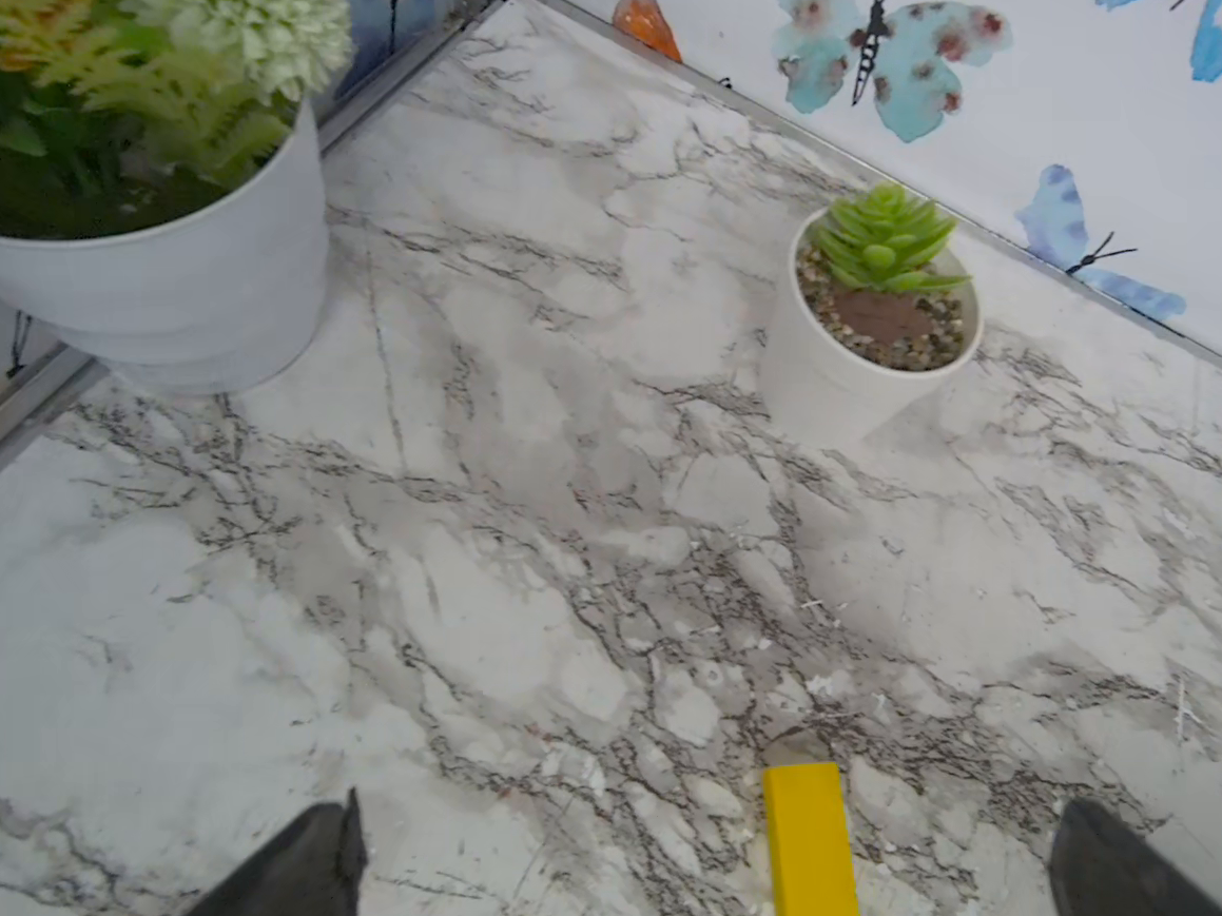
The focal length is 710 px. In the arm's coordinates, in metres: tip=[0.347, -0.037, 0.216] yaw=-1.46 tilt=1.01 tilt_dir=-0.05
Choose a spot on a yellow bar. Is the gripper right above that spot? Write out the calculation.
Yellow bar: at (814, 902)
Going straight down, the gripper lands at: (558, 852)
Error right in the image: about 0.096 m
Error up in the image: about -0.017 m
Image right, in the arm's axes = (cos(yaw), sin(yaw)) = (cos(-1.46), sin(-1.46)) = (0.111, -0.994)
Image up, in the arm's axes = (-sin(yaw), cos(yaw)) = (0.994, 0.111)
Move = error right * image right + error up * image up = 0.096 * (0.111, -0.994) + (-0.017) * (0.994, 0.111) = (-0.006, -0.097) m
Target = tip + move = (0.347, -0.037) + (-0.006, -0.097) = (0.341, -0.134) m
Distance to move = sqrt((-0.006)^2 + (-0.097)^2) = 0.097 m
Lined up (within 0.02 m)? 0.097 >= 0.02, so no
